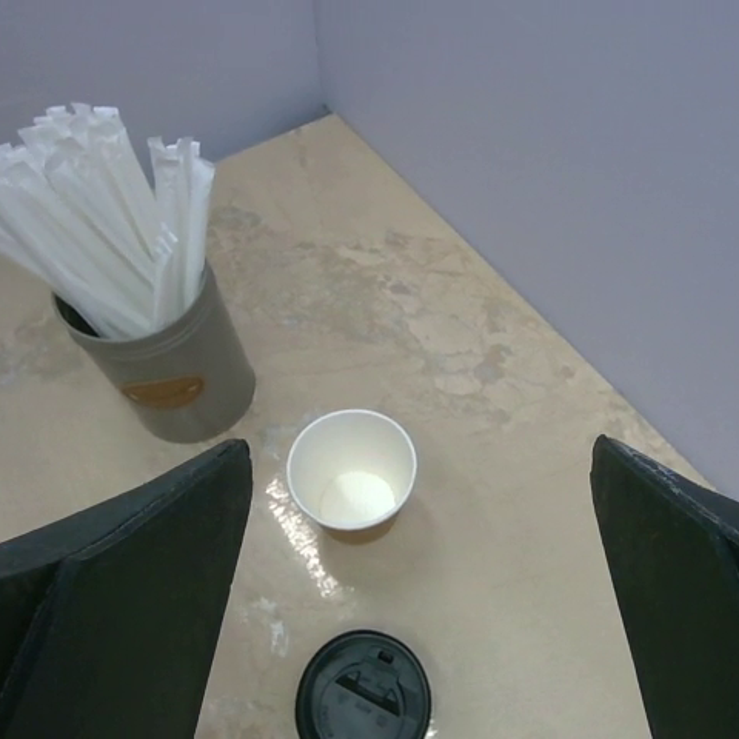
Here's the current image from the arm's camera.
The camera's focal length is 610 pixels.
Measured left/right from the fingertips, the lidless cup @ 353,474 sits 0.059 m to the left.
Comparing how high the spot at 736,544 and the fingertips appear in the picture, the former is lower.
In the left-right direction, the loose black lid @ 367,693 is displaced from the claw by 0.040 m to the left.
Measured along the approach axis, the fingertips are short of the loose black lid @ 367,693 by 0.017 m.
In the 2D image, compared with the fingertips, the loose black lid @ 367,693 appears lower.
